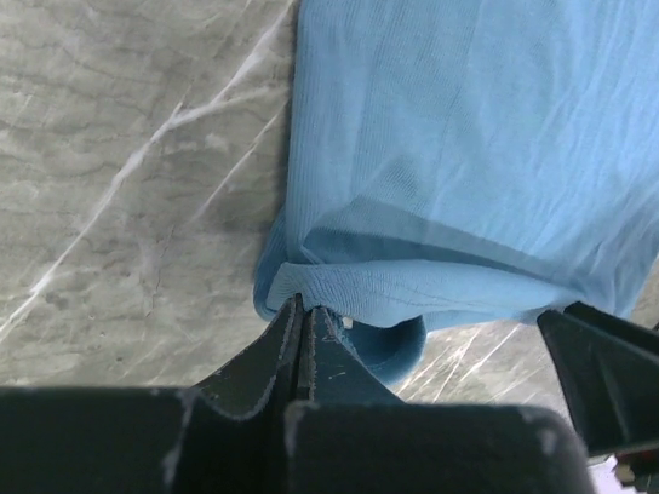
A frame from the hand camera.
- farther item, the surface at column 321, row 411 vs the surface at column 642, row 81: surface at column 642, row 81
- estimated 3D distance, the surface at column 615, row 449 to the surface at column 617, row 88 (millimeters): 185
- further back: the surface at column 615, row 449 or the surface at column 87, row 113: surface at column 615, row 449
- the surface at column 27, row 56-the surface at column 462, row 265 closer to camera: surface at column 27, row 56
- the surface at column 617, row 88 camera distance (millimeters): 244
